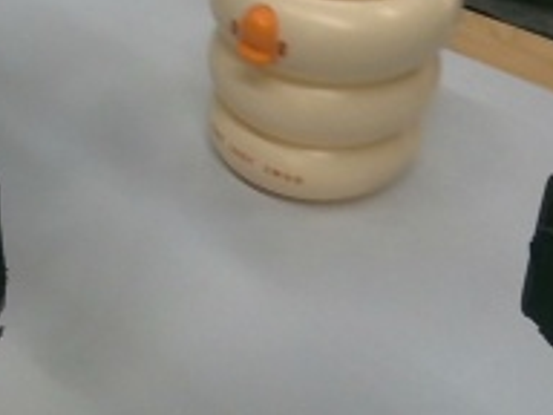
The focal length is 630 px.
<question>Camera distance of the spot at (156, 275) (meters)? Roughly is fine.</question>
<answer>0.26 meters</answer>
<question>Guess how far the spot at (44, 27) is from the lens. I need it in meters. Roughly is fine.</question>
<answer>0.38 meters</answer>
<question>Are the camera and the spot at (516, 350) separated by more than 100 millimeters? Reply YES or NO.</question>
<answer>YES</answer>
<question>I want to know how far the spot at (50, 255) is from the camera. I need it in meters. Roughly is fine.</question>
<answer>0.26 meters</answer>
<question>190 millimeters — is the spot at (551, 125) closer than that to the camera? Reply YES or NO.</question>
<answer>NO</answer>
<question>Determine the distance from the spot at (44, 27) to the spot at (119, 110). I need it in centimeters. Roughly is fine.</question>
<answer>10 centimeters</answer>
